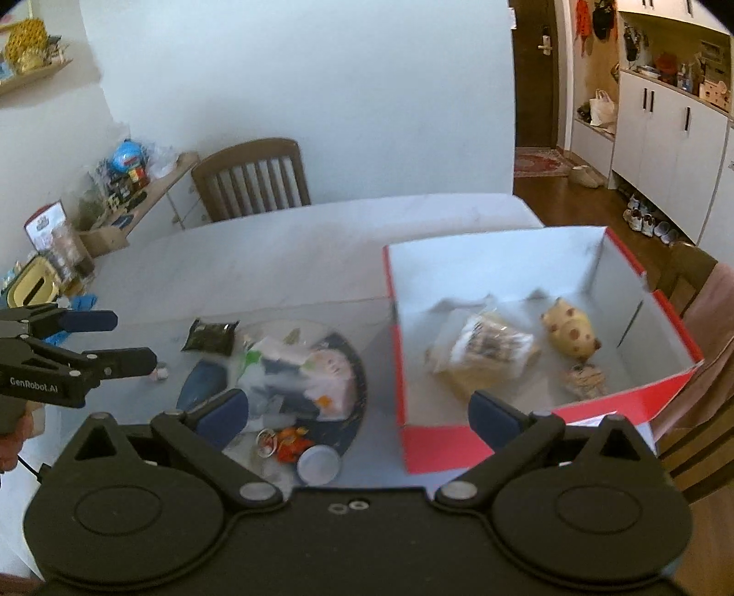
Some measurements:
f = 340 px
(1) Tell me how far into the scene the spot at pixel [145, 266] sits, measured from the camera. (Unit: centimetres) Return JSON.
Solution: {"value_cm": 59.9}
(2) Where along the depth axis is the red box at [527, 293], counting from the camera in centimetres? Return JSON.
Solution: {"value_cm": 37.6}
